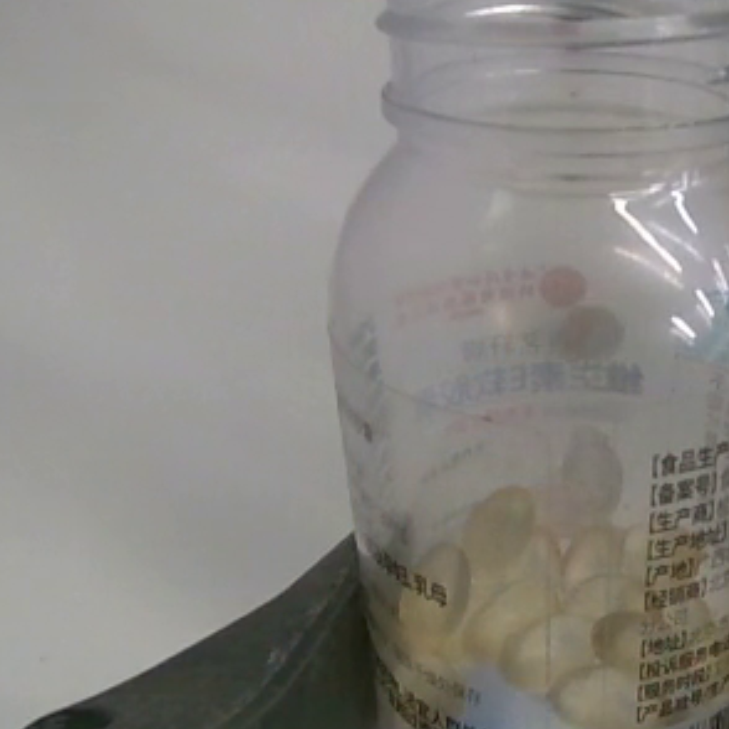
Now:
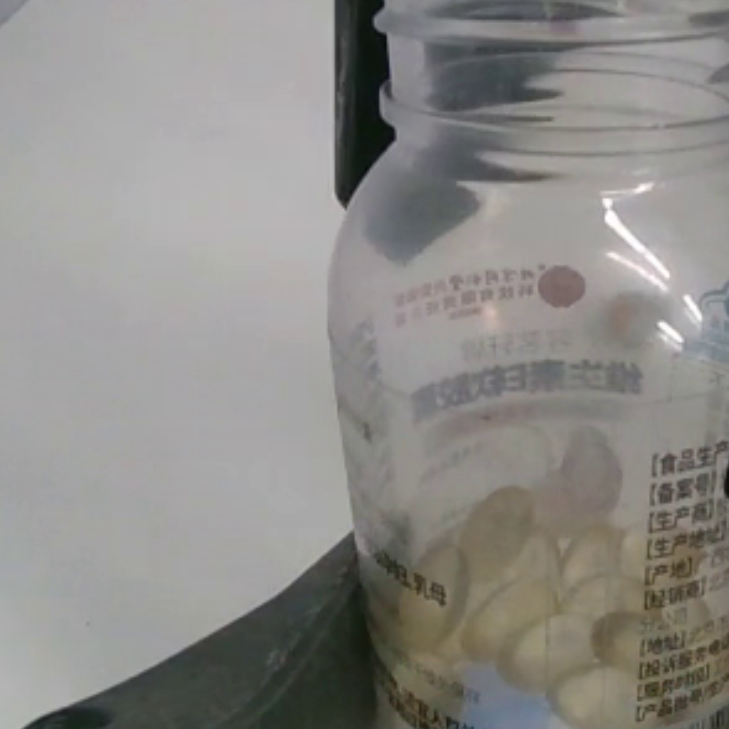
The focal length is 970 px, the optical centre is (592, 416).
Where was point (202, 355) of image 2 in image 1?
[153, 381]
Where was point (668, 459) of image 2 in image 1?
moved
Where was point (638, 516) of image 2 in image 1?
moved
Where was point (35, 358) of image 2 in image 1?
out of view
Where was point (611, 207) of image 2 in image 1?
moved
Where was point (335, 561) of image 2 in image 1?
on the gripper
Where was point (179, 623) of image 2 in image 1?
[140, 651]
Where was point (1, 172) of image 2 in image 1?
out of view
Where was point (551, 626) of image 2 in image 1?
moved
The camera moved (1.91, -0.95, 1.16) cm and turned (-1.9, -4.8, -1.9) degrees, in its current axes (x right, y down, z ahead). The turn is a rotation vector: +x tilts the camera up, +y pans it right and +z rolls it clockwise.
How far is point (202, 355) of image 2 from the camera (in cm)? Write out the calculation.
Same point in image 1: (153, 381)
Lens distortion: small
With the camera's turn undone = (153, 381) rotated by (1.9, 4.8, 1.9) degrees = (249, 338)
Parallax in x = 249 - 202 = 47 px
Pixels from centre = 249 - 592 = -343 px
Depth = (focal length × move right - pixels from centre × move ahead) / parallax = (970 × 1.91 - (-343) × 1.16) / 47 = (1852.7 - (-397.88)) / 47 = 2250.58 / 47 = 47.9 cm
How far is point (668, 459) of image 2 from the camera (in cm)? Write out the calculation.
Same point in image 1: it moved, so can't triangulate
Depth by eye ≈ 9.1 cm
